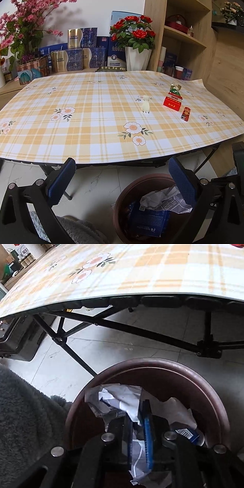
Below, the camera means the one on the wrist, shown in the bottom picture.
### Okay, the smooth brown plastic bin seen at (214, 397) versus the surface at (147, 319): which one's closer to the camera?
smooth brown plastic bin seen at (214, 397)

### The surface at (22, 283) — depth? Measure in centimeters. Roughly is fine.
35

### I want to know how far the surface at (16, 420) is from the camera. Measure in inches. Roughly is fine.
8

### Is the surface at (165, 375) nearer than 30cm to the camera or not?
Yes.

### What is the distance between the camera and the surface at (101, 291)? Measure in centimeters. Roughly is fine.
12

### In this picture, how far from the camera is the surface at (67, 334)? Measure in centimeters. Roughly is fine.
42

